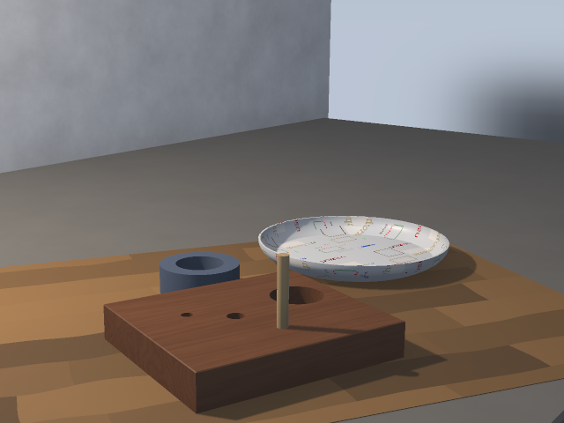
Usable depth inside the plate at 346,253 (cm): 1.3 cm
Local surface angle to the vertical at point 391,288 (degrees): 90°
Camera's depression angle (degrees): 13°
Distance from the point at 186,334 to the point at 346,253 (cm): 23.4 cm
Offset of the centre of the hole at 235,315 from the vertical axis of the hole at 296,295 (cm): 5.0 cm
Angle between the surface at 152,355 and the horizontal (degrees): 90°
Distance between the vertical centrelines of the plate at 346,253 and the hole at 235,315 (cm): 19.6 cm
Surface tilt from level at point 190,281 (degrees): 90°
